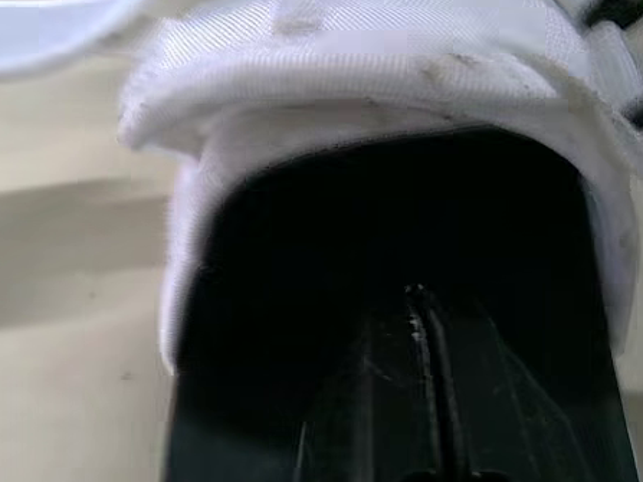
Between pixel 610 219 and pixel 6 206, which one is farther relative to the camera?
pixel 6 206

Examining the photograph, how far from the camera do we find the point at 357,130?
0.262 ft

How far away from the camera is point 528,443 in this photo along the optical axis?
0.058 meters

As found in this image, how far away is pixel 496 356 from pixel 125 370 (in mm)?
111

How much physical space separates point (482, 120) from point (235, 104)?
34 millimetres

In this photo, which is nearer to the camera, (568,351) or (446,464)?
(446,464)

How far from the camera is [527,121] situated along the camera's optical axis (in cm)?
7.8

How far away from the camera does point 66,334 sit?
0.161m

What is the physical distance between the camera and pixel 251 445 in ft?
0.290

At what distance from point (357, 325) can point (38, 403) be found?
109 millimetres

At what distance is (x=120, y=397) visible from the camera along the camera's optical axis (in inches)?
5.75

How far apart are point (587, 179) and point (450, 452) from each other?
0.177ft

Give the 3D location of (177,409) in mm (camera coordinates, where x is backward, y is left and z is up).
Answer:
(-94, 23, -28)

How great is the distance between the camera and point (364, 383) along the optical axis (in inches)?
2.56

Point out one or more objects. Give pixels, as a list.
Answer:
- black insole (262, 348)

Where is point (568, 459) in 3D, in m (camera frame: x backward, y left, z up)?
(-0.058, -0.027, -0.024)

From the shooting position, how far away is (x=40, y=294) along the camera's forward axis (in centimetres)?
17.2

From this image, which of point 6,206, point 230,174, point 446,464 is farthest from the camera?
point 6,206
